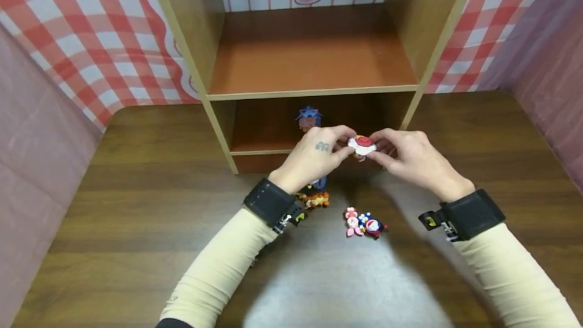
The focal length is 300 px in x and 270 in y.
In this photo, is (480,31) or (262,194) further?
(480,31)

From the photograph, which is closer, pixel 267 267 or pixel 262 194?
pixel 262 194

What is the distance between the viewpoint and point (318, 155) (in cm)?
42.8

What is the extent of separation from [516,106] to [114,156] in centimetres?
96.1

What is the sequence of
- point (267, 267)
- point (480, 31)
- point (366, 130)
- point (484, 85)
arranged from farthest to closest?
point (484, 85)
point (480, 31)
point (366, 130)
point (267, 267)

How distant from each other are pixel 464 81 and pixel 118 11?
0.761 meters

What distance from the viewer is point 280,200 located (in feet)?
1.302

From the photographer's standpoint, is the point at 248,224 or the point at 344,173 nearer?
the point at 248,224

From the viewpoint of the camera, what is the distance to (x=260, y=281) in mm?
487

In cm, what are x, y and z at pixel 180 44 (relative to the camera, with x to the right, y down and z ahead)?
(-13.3, -15.9, 35.5)

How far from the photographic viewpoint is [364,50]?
476 mm

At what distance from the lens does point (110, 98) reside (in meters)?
0.720

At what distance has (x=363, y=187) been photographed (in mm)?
597

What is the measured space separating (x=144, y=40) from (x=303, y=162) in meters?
0.447

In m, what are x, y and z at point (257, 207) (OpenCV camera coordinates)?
(-0.046, 0.065, 0.397)

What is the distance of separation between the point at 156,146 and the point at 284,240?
399 mm

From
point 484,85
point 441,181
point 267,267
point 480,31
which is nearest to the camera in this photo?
point 441,181

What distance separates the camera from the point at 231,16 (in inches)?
22.89

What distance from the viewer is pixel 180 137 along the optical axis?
2.352 ft

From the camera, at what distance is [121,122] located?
2.422 feet

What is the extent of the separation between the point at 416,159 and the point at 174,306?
381 mm

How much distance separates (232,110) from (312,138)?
8.70 inches

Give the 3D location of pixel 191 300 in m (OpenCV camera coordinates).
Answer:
(-0.120, 0.181, 0.348)
